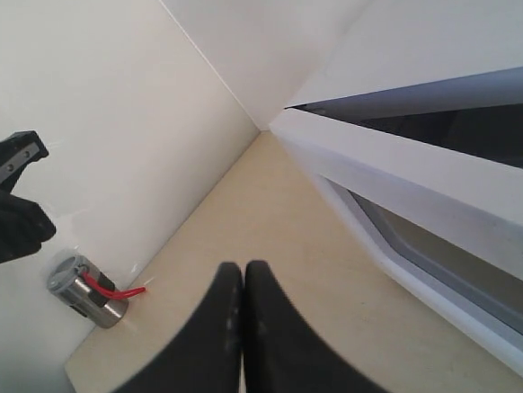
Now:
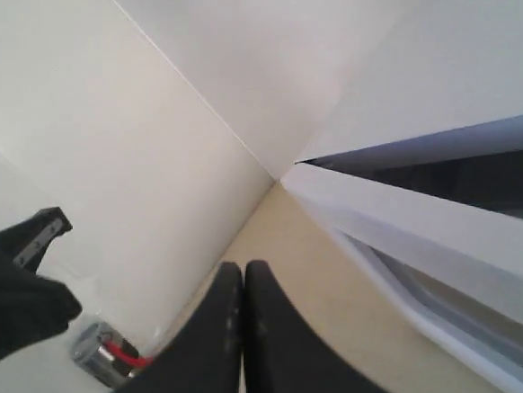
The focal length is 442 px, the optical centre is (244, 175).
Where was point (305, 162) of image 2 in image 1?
[295, 107]
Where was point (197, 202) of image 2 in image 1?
[180, 145]
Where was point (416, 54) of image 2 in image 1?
[420, 1]
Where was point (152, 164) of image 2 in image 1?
[136, 101]
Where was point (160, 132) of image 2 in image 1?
[146, 69]
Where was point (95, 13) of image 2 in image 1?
out of view
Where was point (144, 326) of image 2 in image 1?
[121, 262]
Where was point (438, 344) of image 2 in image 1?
[406, 293]
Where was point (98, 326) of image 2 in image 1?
[75, 259]
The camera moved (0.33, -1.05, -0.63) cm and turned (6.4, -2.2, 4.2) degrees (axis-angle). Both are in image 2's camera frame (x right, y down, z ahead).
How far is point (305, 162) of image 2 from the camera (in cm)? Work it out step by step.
In image 1: (295, 107)
Lens distortion: small
Without the rotation = (295, 107) rotated by (-6.4, 2.2, -4.2) degrees = (308, 153)
Disparity in y = 153 - 162 = -9 px, too small to triangulate
Depth by eye: about 46.1 cm
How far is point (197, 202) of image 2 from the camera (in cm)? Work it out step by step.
In image 1: (180, 145)
Lens distortion: small
Without the rotation = (180, 145) rotated by (-6.4, 2.2, -4.2) degrees = (197, 199)
Disparity in y = 199 - 202 = -3 px, too small to triangulate
Depth by eye: about 111.6 cm
